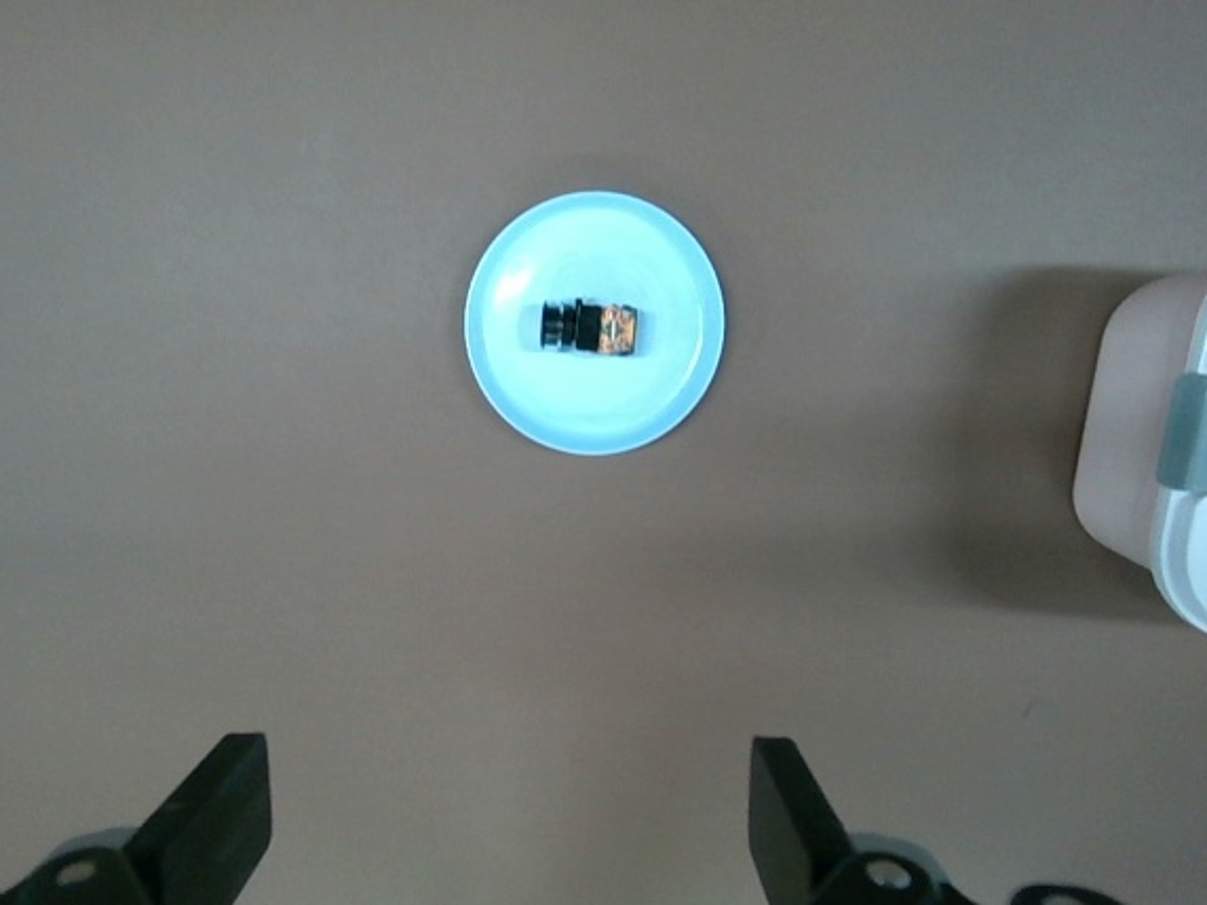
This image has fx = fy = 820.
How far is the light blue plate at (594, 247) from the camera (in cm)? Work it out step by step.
Real size: about 18.6 cm
Opposite edges: (502, 415), (687, 230)
Apparent size = sqrt((687 - 502)^2 + (415 - 230)^2) = 262 px
Distance = focal length * real size / apparent size = 820 * 18.6 / 262 = 58.2 cm
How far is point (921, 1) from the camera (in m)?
0.553
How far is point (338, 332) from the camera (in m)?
0.613
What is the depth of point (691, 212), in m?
0.585
